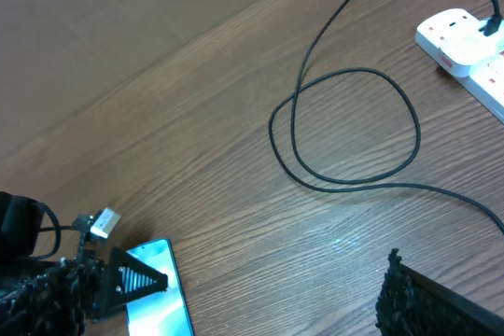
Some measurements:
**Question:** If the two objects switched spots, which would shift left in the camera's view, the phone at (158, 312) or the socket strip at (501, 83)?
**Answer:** the socket strip

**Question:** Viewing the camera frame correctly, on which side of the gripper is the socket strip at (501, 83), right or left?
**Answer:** right

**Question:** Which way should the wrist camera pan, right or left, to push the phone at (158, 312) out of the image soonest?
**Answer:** right

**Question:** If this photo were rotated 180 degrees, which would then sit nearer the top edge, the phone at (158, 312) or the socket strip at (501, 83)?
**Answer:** the phone

